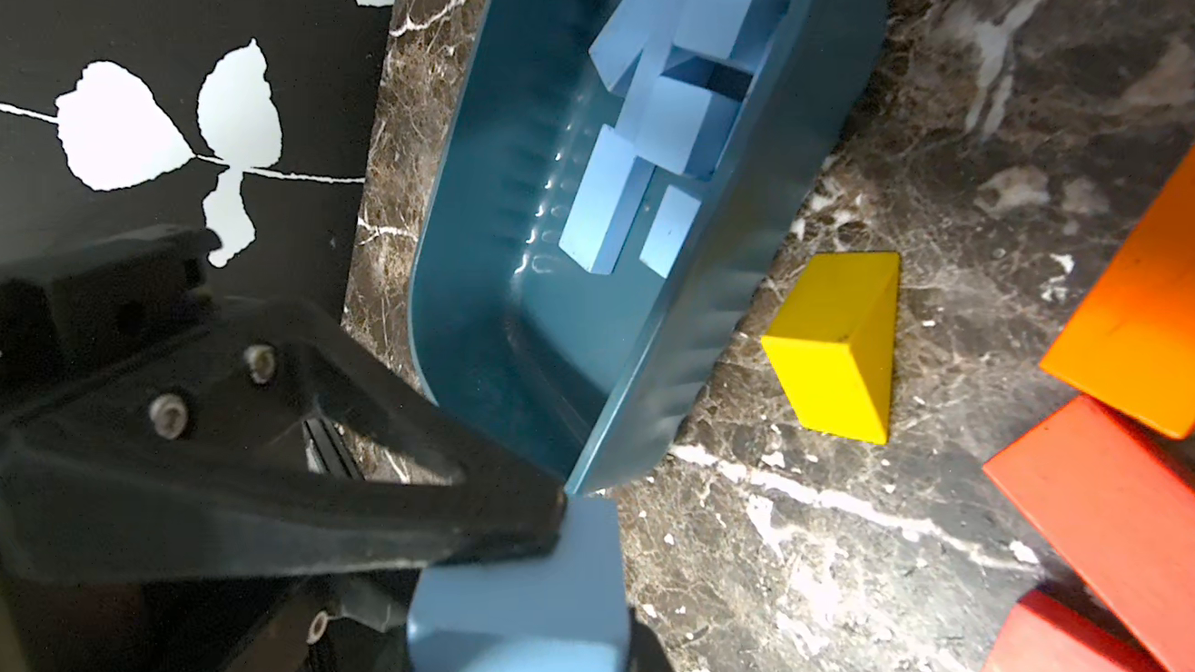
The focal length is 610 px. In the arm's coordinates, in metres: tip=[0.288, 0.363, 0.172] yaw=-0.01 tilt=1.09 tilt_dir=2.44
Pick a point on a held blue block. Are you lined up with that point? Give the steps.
Held blue block: at (516, 661)
Where the gripper would land if it went straight down: (945, 527)
Gap right in the image ≈ 0.012 m, ignoring height (the point only appears left of the landing spot because of the viewpoint)
Gap up in the image ≈ 0.004 m
Image right, in the arm's axes = (cos(yaw), sin(yaw)) = (cos(-0.01), sin(-0.01)) = (1.000, -0.010)
Image up, in the arm's axes = (-sin(yaw), cos(yaw)) = (0.010, 1.000)
Move = gap right · image right + gap up · image up = 0.012 · (1.000, -0.010) + 0.004 · (0.010, 1.000) = (0.012, 0.004) m
Goal = tip + move = (0.288, 0.363) + (0.012, 0.004) = (0.300, 0.367) m
Length of the move = √(0.012² + 0.004²) = 0.013 m
Lined up (within 0.02 m)? 0.013 < 0.02, so yes
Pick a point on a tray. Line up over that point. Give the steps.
Tray: at (711, 325)
Where the gripper would land if it went straight down: (945, 527)
Gap right in the image ≈ -0.057 m
Gap up in the image ≈ 0.059 m
Image right, in the arm's axes = (cos(yaw), sin(yaw)) = (cos(-0.01), sin(-0.01)) = (1.000, -0.010)
Image up, in the arm's axes = (-sin(yaw), cos(yaw)) = (0.010, 1.000)
Move = gap right · image right + gap up · image up = -0.057 · (1.000, -0.010) + 0.059 · (0.010, 1.000) = (-0.056, 0.060) m
Goal = tip + move = (0.288, 0.363) + (-0.056, 0.060) = (0.232, 0.423) m
Length of the move = √((-0.056)² + 0.060²) = 0.082 m
Lined up before the move (within 0.02 m)? 0.082 ≥ 0.02, so no
